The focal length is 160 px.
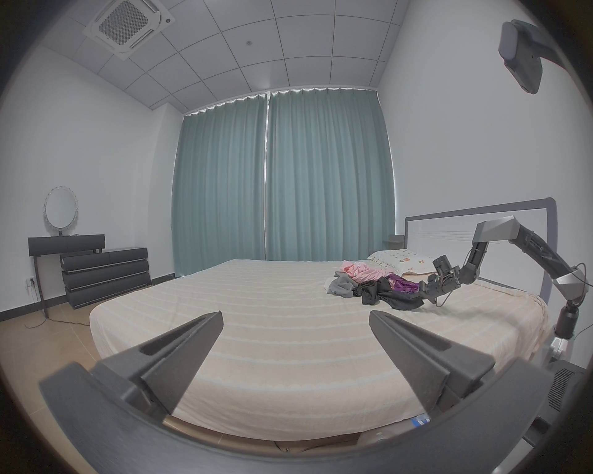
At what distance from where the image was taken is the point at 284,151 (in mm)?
1965

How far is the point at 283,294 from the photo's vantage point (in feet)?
2.53

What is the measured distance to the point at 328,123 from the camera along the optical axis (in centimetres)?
189.0

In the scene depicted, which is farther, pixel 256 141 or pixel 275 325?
pixel 256 141

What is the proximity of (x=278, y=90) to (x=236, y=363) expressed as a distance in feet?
9.98

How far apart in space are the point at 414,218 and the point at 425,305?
1.17m

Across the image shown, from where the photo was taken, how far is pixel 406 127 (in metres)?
1.32

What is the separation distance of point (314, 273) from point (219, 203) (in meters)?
1.71

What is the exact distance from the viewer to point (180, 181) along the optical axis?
2.16 m

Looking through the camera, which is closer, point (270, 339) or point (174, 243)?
point (270, 339)

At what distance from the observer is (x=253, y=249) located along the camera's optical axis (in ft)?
6.76

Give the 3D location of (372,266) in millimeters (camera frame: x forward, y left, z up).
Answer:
(1299, -666, -258)

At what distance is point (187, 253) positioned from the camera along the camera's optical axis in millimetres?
2200

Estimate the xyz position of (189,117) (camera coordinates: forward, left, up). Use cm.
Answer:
(212.6, 192.1, 216.8)

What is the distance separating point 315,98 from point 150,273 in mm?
3475

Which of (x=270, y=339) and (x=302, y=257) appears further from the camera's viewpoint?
(x=302, y=257)

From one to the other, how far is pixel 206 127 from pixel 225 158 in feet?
2.61

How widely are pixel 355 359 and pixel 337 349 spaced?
0.190 feet

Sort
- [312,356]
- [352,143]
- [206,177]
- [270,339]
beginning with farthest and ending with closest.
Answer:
1. [206,177]
2. [352,143]
3. [270,339]
4. [312,356]

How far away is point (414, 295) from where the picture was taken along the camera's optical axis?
51.1 centimetres

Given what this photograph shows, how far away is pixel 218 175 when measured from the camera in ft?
6.83

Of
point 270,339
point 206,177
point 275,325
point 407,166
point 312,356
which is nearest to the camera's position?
point 312,356

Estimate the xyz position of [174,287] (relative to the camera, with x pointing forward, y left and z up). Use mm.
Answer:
(771, 709, -297)
